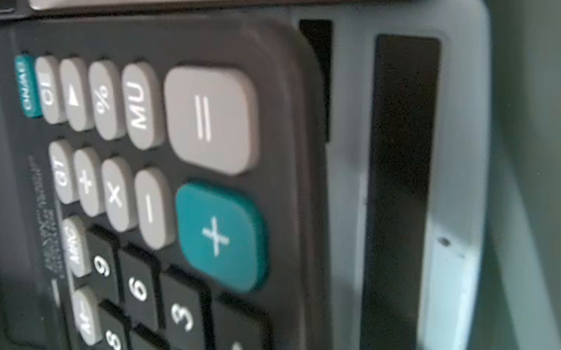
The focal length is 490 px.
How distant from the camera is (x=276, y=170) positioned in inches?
3.33

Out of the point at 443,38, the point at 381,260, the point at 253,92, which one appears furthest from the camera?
the point at 381,260

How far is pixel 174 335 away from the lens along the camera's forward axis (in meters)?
0.109

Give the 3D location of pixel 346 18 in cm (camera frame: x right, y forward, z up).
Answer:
(1.7, 12.5, 3.8)

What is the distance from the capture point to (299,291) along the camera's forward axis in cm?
8.7

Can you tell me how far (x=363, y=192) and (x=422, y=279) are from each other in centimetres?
2.7

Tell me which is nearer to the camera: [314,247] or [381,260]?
[314,247]

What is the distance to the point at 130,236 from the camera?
0.117 metres

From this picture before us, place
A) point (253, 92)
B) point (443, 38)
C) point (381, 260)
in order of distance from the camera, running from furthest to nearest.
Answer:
point (381, 260)
point (443, 38)
point (253, 92)

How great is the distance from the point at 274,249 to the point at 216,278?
0.58 inches

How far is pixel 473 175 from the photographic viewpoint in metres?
0.121

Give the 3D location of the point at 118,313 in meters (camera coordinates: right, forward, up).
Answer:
(-0.041, 0.125, -0.032)

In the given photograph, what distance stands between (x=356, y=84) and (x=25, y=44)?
0.293 ft

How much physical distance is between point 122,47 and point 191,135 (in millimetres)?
26

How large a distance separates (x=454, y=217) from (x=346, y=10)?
0.057 m

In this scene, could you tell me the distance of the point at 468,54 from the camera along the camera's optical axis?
0.372ft

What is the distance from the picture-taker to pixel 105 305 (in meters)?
0.129

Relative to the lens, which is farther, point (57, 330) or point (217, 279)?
point (57, 330)

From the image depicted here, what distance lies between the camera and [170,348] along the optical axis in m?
0.114

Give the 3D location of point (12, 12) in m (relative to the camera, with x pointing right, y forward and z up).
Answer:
(-0.075, 0.132, 0.043)

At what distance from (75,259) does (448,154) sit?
0.330 ft

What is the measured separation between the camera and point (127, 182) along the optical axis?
0.360 ft

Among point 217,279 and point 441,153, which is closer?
point 217,279
